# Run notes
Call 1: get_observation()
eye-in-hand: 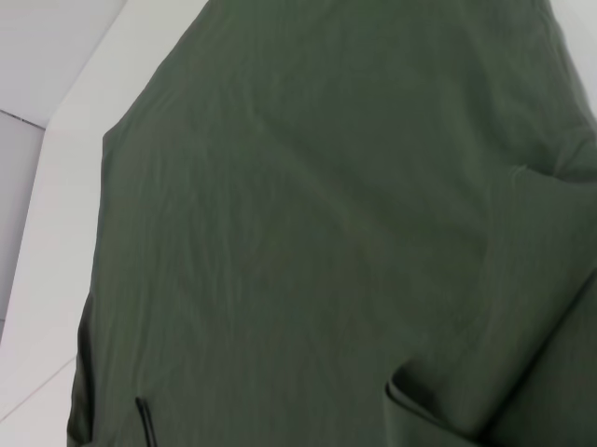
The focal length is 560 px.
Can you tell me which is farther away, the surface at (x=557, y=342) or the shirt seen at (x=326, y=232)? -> shirt seen at (x=326, y=232)
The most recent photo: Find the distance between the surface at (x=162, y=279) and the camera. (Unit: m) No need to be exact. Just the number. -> 0.49
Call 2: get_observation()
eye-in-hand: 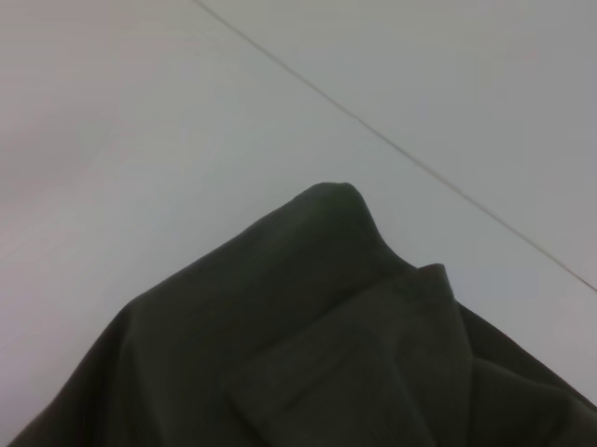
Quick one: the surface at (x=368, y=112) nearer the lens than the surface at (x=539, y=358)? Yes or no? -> No.
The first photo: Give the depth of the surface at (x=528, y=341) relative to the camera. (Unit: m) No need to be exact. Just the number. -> 0.21
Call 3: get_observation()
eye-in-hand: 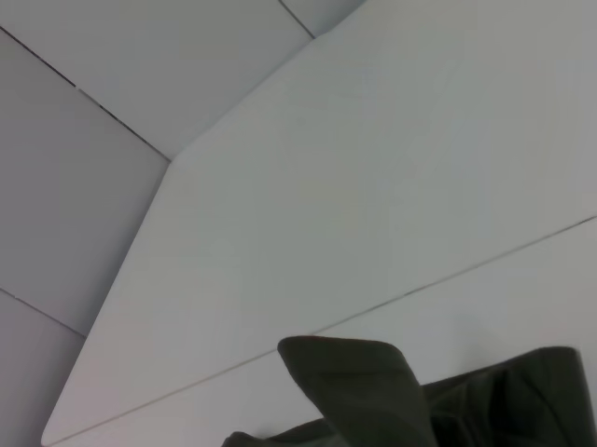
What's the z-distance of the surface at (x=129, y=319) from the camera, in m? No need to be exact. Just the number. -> 0.78
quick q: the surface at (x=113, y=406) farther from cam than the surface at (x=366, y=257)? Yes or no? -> Yes.
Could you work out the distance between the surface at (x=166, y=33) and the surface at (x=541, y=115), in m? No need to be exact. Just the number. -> 0.72
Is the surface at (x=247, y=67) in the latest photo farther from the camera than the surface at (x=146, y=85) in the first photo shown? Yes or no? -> Yes.
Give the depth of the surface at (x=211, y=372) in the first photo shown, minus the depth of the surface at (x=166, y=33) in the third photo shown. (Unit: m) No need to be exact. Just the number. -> -0.57
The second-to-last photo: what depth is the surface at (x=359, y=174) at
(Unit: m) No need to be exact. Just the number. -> 0.38
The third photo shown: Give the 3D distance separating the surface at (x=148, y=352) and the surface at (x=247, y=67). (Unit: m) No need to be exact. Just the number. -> 0.52
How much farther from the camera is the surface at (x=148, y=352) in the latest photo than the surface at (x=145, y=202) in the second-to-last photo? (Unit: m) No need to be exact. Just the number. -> 0.33
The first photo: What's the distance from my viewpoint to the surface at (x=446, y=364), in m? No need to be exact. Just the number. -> 0.24
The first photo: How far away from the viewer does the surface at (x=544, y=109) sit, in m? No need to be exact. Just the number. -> 0.24
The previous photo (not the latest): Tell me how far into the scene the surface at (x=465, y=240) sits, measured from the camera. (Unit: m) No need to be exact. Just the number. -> 0.35
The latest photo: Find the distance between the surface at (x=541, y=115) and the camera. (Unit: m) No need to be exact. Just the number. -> 0.39
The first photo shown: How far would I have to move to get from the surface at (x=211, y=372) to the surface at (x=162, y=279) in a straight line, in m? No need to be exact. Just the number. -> 0.14
